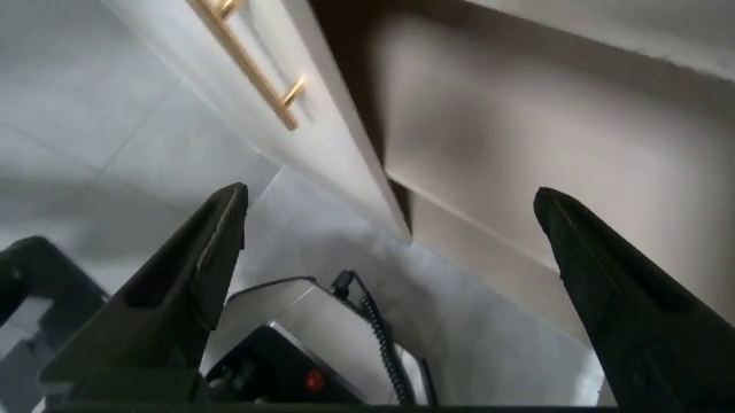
By what amount is the spot at pixel (547,333) deeper than the spot at pixel (131,41) (inches)?
4.0 inches.

Distance of the spot at pixel (175,119) from the lens (inches)?
27.3 inches.

Can you tell how far the spot at pixel (296,351) is from the camera (inches)?
28.2 inches.

How much distance separates the camera from the spot at pixel (221,135) (inches)?
31.1 inches.

I'm trying to figure out how much farther back the spot at pixel (467,383) is than the spot at pixel (87,71). Any idea (inches)?
6.7 inches.

